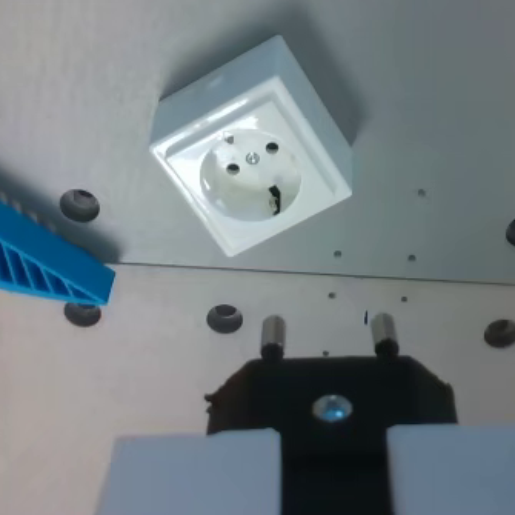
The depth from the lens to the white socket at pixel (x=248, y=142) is 0.379 metres.
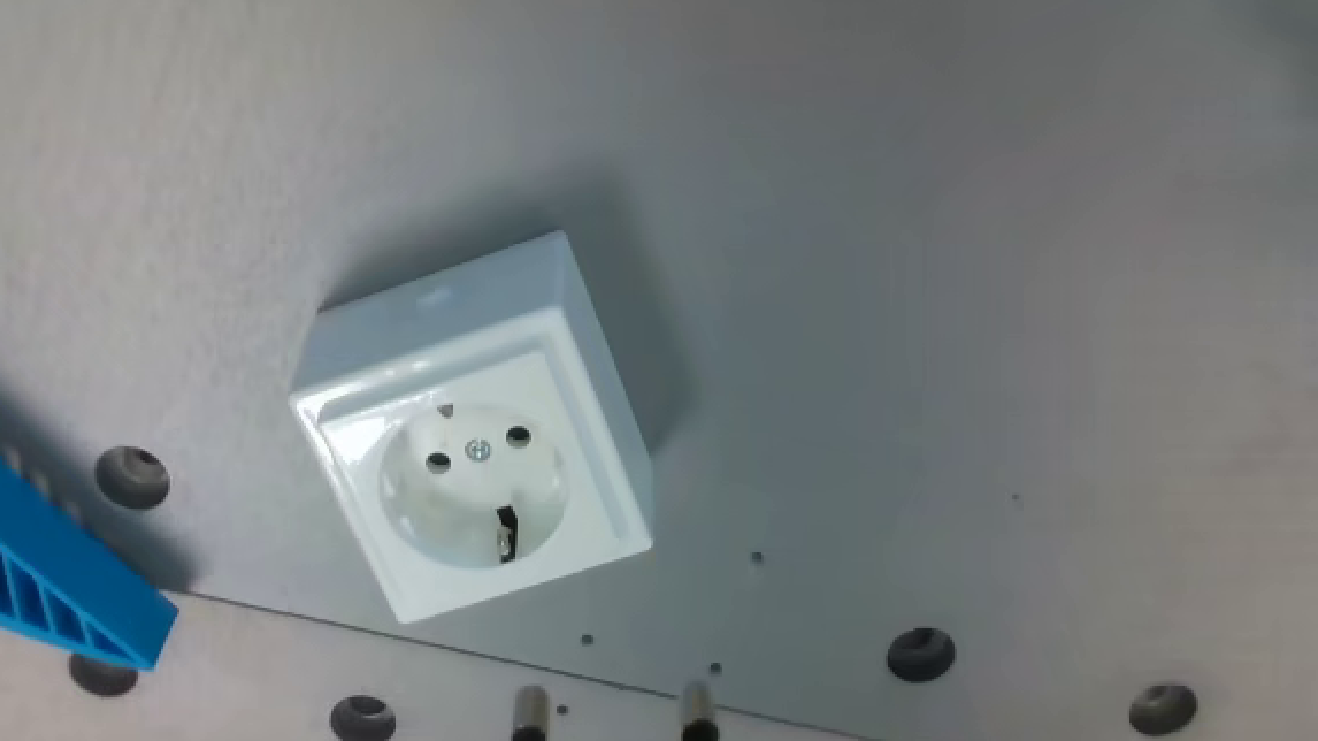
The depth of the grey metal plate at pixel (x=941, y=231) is 0.317 metres.
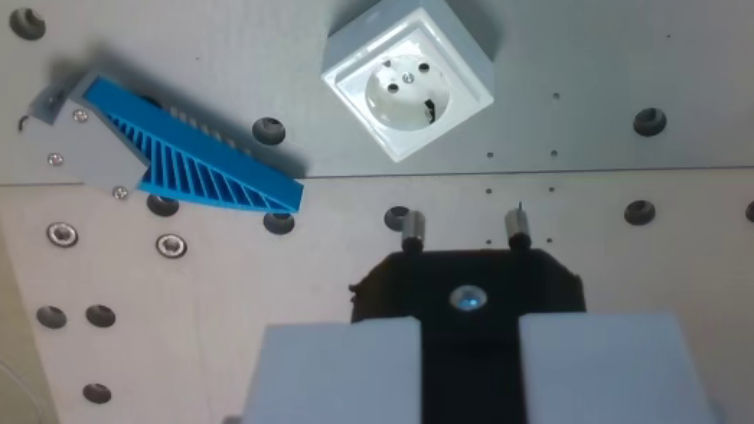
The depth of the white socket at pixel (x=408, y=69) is 0.426 metres.
